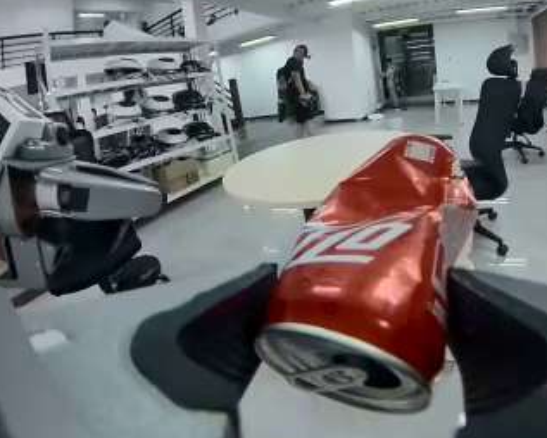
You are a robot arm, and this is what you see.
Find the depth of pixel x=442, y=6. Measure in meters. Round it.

About 3.03 meters.

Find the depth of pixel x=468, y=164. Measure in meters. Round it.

About 0.91 meters.

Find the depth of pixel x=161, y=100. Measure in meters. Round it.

About 2.56 meters.

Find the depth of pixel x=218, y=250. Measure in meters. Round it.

About 2.06 meters.

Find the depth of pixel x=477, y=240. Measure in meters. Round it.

About 1.26 meters.

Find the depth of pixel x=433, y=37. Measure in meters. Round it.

About 3.47 meters.

